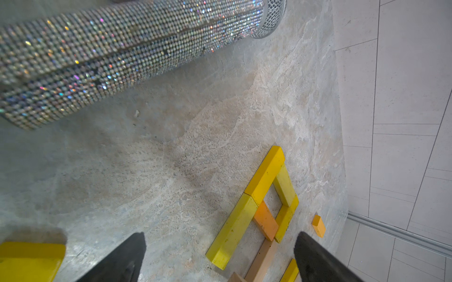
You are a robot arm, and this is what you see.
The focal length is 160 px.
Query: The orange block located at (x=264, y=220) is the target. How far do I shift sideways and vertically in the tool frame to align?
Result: 6.9 cm right, 11.5 cm down.
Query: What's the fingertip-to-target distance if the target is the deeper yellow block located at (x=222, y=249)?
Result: Around 11.0 cm.
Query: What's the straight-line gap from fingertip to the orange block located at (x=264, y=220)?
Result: Around 17.1 cm.
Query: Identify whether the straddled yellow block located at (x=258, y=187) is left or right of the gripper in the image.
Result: Right.
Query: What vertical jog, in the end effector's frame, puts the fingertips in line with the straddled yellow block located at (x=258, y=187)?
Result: 5.6 cm down.
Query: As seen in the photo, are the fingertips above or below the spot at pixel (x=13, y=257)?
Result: Above.
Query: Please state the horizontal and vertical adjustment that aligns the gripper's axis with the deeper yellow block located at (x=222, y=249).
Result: 0.3 cm right, 9.6 cm down.
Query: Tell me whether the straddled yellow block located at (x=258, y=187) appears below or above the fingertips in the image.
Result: Above.
